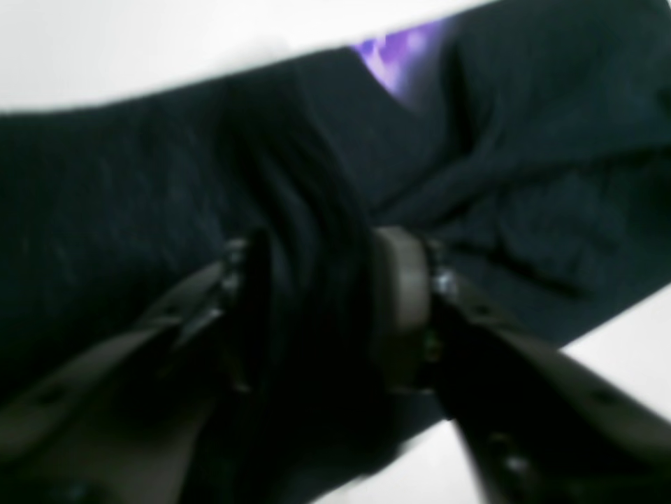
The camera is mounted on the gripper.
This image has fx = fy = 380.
A string stretched from point (576, 115) to point (460, 211) would measure 11 cm.
The distance between the lens and point (460, 226) is 20 cm.
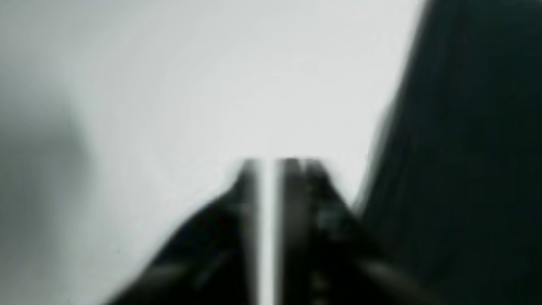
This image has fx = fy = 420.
A string stretched from point (129, 39) to point (186, 126) would measure 7 cm.
The distance between the lens and point (534, 133) is 26 cm.
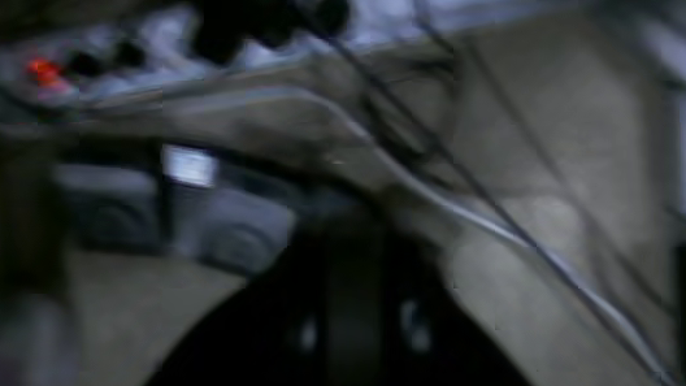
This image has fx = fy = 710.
A string stretched from point (96, 173) to point (199, 120) would measure 10 cm.
The distance between the lens and the power strip near (177, 38) is 54 cm.
